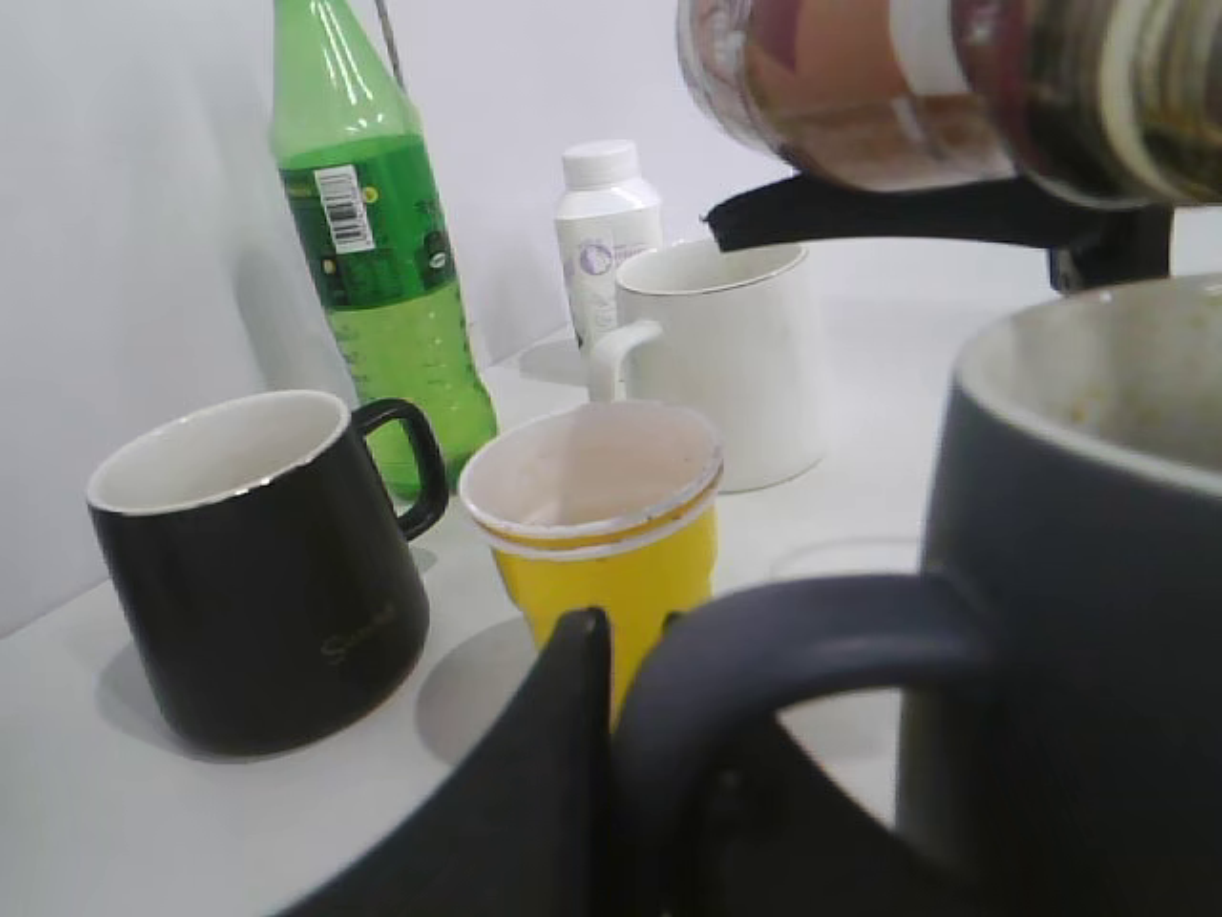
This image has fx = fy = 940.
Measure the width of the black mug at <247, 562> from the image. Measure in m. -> about 0.115 m
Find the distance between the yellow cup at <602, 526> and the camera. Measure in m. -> about 0.230 m
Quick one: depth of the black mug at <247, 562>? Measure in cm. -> about 27.3 cm
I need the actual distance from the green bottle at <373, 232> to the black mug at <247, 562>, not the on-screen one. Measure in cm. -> about 16.2 cm
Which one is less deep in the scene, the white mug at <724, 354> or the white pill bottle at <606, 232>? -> the white mug
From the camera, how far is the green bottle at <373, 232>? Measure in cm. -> about 38.3 cm
